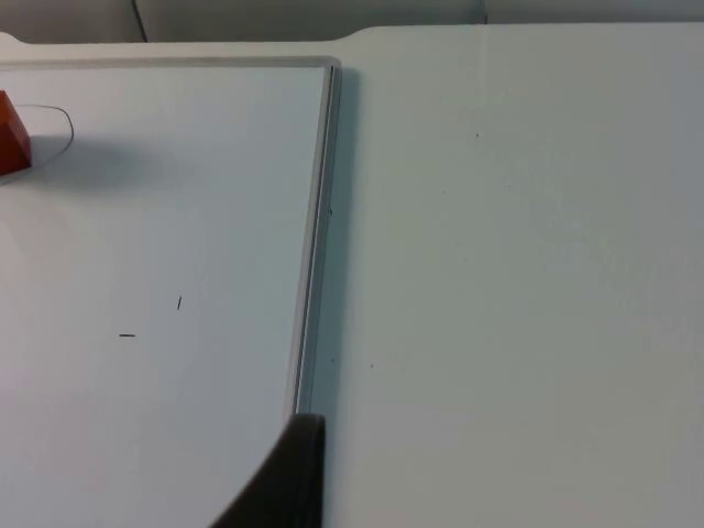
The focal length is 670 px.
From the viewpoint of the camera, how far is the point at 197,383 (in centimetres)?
43.9

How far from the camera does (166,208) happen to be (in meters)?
0.548

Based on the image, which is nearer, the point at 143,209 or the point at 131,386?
the point at 131,386

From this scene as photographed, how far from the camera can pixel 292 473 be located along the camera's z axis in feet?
0.302

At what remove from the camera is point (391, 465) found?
40.4 centimetres

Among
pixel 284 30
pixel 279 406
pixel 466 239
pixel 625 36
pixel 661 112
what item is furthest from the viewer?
pixel 284 30

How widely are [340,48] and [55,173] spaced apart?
31.3cm

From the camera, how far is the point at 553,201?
544 mm

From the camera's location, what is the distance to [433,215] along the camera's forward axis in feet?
1.772

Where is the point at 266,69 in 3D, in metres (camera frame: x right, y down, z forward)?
(-0.084, -0.214, 0.674)

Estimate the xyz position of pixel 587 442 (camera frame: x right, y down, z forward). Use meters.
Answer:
(0.143, 0.096, 0.407)

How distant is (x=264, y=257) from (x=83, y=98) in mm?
290

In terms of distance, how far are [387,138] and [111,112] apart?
0.859ft

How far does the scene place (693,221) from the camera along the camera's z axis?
0.521 m

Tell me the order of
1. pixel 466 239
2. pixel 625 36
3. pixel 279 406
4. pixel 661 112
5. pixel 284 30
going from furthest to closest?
1. pixel 284 30
2. pixel 625 36
3. pixel 661 112
4. pixel 466 239
5. pixel 279 406

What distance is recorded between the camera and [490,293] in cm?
48.5

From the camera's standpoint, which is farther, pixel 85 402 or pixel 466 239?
pixel 466 239

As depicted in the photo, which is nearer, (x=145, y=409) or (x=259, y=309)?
(x=145, y=409)

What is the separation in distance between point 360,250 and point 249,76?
25.7 cm

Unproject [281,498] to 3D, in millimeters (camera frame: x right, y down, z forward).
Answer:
(-9, 27, 85)

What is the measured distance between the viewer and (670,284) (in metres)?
0.483

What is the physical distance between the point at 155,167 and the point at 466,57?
1.088ft

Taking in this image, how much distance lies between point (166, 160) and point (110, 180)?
0.050 m
